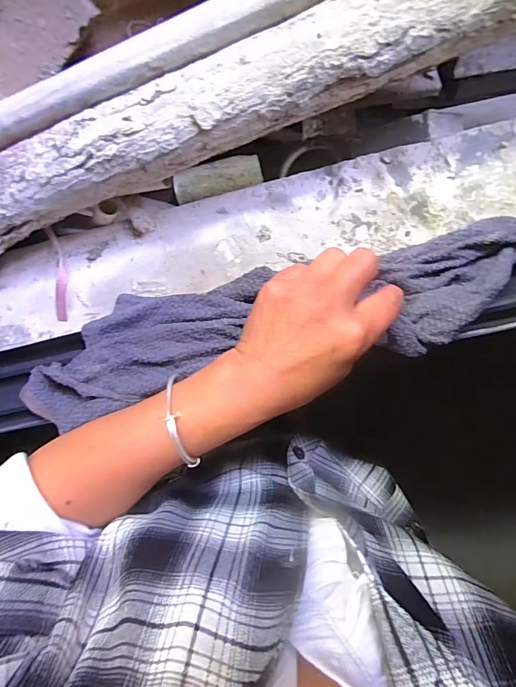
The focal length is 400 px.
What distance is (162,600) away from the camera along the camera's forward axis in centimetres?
20.4

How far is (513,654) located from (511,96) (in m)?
0.61

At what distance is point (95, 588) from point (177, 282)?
24.8 centimetres

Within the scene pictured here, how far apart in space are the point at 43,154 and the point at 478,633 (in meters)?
0.43

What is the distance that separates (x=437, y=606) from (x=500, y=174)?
0.33m

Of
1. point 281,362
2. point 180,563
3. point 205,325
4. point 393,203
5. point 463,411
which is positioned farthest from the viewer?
point 463,411

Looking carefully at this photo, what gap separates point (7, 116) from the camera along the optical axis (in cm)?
31.6

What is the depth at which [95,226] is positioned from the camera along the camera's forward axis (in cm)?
39.6

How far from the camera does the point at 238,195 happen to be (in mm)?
373

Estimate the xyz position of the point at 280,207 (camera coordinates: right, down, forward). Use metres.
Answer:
(0.021, -0.124, 0.367)

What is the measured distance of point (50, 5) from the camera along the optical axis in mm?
321

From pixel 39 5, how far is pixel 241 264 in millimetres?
251

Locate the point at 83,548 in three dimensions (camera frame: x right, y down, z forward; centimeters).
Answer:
(-11.7, 13.7, 26.9)

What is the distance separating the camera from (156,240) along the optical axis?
0.39 m

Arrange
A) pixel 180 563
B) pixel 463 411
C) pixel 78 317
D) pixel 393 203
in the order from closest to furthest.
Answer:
1. pixel 180 563
2. pixel 393 203
3. pixel 78 317
4. pixel 463 411

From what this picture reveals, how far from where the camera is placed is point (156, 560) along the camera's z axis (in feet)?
0.76

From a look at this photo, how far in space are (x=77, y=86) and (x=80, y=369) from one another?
0.21m

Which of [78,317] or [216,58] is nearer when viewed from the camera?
[216,58]

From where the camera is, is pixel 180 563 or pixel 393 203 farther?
pixel 393 203

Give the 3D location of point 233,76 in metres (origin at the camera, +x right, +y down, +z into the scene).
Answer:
(-0.017, -0.185, 0.282)

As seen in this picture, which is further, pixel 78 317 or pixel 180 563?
pixel 78 317

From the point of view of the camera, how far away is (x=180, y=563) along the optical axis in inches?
8.96

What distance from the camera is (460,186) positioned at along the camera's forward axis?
339 mm
